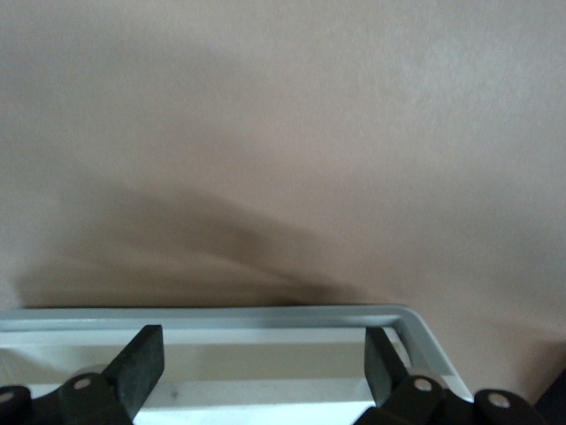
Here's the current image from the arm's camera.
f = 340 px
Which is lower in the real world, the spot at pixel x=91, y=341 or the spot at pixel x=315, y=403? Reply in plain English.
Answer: It's the spot at pixel x=91, y=341.
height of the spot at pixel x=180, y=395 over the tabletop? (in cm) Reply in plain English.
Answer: Its height is 7.6 cm.
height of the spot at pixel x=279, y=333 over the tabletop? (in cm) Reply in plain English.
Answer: It's 2.2 cm up.
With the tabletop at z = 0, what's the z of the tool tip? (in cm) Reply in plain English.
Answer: The drop is 5.9 cm.
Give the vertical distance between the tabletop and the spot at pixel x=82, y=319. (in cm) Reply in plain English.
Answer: It's 2.0 cm up.
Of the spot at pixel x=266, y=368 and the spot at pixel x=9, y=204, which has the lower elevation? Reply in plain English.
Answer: It's the spot at pixel x=9, y=204.
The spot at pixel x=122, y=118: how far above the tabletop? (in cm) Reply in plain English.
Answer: It's 0.0 cm up.
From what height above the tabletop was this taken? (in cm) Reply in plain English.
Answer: It's 18.4 cm up.
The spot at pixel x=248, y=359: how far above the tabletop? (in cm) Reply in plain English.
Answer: It's 3.2 cm up.
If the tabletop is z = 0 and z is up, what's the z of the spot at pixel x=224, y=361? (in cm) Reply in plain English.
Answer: It's 3.2 cm up.
